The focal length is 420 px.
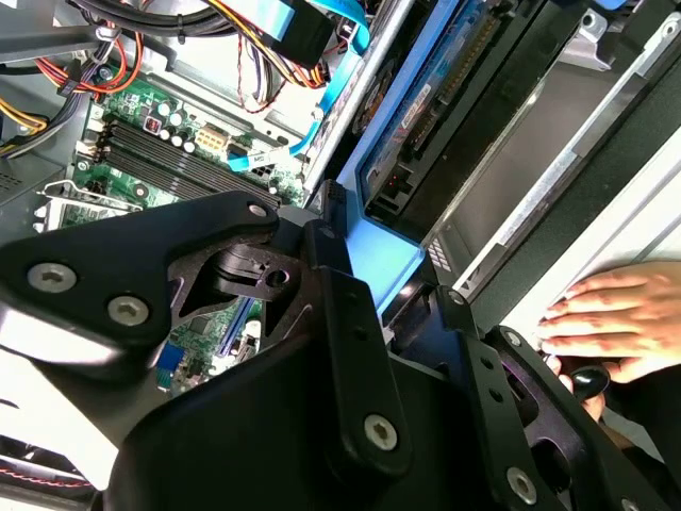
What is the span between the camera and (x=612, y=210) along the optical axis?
355 millimetres

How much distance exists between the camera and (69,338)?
0.197 ft

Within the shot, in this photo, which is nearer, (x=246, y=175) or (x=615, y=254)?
(x=246, y=175)

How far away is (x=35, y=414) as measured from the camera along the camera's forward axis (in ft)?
0.21

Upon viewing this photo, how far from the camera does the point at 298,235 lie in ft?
0.39

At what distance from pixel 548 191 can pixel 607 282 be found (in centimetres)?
26.5

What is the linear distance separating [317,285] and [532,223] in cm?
11.4

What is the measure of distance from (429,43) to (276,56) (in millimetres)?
116

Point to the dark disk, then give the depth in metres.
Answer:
[427, 97], 0.134 metres

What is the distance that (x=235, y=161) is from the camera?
0.872ft

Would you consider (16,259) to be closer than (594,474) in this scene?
Yes

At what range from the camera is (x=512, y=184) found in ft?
0.72

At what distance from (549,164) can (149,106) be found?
10.29 inches

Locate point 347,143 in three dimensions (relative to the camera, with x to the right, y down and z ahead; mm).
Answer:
(4, -47, 181)

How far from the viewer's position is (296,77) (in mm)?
242

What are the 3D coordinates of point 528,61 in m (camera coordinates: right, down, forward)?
(0.056, -0.057, 0.124)

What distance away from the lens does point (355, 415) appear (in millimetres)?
65

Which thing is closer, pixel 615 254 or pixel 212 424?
pixel 212 424
